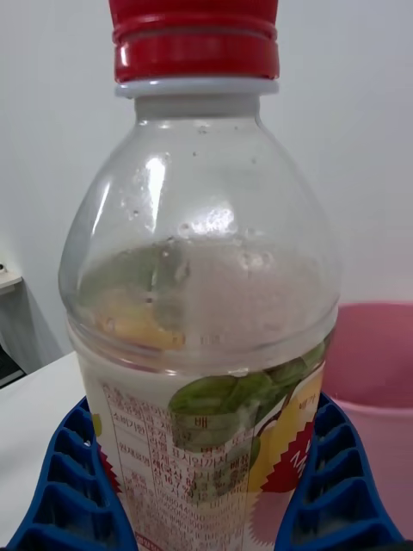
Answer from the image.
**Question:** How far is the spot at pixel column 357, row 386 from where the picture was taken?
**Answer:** 0.358 metres.

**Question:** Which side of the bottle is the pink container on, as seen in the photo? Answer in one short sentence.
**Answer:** The pink container is to the right of the bottle.

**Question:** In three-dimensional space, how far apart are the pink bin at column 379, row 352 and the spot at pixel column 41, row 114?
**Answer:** 0.824 metres.

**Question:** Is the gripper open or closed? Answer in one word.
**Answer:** Open

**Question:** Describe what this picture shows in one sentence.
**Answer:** A clear plastic bottle with a red cap and a printed label stands between two blue gripper fingers, with a white surface, a pale wall and a pink container behind it.

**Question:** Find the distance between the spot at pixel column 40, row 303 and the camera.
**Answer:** 1.392 metres.

